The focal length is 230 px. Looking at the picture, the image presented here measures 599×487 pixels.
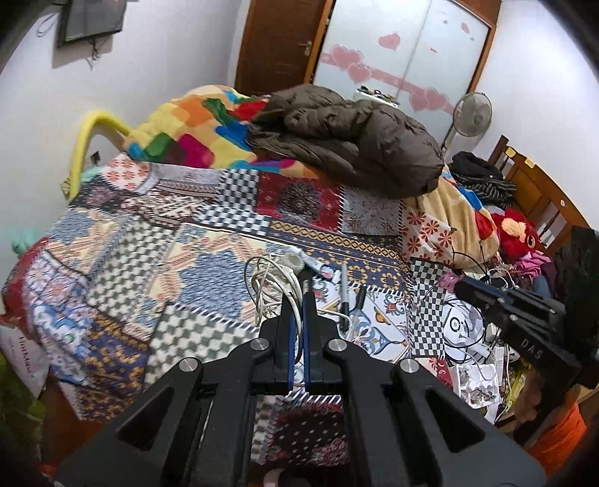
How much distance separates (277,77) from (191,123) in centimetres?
221.8

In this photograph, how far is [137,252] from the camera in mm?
347

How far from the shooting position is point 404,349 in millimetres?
325

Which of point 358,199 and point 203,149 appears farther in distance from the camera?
point 203,149

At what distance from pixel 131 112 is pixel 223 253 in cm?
139.3

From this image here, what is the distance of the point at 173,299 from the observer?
307 mm

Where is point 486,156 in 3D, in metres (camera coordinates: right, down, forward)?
(1.536, -0.704, 1.330)

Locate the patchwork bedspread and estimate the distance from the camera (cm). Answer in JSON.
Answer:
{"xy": [124, 240], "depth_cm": 34.0}

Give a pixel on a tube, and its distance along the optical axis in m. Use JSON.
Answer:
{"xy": [322, 269], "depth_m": 0.398}

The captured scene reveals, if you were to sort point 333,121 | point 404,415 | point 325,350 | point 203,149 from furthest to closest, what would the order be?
1. point 203,149
2. point 333,121
3. point 325,350
4. point 404,415

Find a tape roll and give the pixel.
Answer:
(294, 262)

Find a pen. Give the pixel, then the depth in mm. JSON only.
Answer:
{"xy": [344, 300], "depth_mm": 366}

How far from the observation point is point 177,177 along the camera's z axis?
1.840ft

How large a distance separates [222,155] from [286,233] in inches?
13.34

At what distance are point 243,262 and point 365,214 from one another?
308 mm

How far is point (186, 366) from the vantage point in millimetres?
60

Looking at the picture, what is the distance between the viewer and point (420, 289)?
0.484 meters

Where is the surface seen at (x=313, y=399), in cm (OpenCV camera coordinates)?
(1.9, 21.1, 25.4)

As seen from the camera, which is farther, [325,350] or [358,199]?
[358,199]

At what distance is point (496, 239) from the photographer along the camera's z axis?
1.989 feet

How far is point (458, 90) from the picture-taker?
1.469 m
